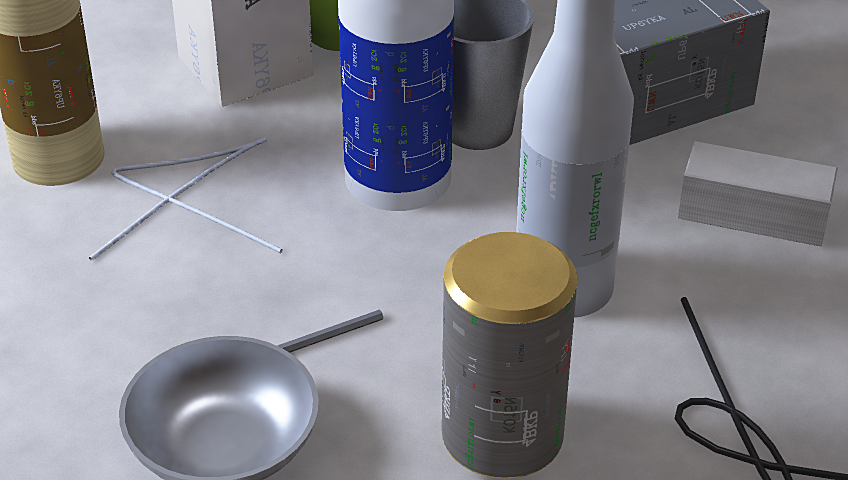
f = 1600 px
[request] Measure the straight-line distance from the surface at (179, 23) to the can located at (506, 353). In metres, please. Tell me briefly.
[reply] Around 0.44 metres, point to point.
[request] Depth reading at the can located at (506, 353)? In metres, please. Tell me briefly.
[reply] Approximately 0.78 metres.
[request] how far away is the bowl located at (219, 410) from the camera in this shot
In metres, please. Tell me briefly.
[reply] Depth: 0.88 metres.
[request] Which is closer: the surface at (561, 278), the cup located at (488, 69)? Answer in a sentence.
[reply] The surface at (561, 278) sits closer.
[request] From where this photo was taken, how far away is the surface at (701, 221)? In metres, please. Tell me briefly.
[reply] Estimated at 1.00 metres.
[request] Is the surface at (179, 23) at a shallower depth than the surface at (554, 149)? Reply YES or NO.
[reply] NO
